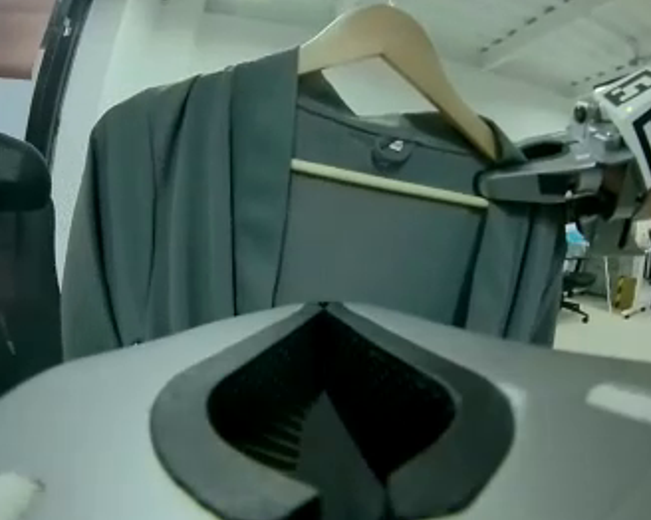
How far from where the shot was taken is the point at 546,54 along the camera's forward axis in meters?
2.159

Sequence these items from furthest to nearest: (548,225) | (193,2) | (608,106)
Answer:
(193,2) > (548,225) > (608,106)

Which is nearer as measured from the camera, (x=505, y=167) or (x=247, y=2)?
(x=505, y=167)

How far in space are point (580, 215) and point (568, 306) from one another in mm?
3417

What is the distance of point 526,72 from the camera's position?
2579mm

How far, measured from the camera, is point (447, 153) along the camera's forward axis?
8.77 inches

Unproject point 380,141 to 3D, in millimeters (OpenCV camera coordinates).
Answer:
(42, -88, 212)

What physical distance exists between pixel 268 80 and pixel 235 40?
2831 millimetres

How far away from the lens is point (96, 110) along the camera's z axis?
151.0cm

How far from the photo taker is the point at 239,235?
0.204 m

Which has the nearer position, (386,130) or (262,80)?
(262,80)

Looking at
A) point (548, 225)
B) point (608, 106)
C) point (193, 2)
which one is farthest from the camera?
point (193, 2)

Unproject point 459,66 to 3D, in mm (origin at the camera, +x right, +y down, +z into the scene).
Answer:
(1476, -1989, 2579)

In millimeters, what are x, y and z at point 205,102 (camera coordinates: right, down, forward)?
(-85, -104, 179)

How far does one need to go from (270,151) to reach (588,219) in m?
0.274

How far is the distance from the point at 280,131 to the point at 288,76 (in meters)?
0.039

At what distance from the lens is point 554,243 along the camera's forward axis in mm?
247

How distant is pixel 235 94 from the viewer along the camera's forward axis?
0.594ft

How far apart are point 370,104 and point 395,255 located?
8.829 feet

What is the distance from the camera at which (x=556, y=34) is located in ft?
5.919

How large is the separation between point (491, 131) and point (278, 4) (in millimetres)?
3021

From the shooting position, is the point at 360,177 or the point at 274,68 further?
the point at 360,177

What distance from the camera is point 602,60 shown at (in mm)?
1987
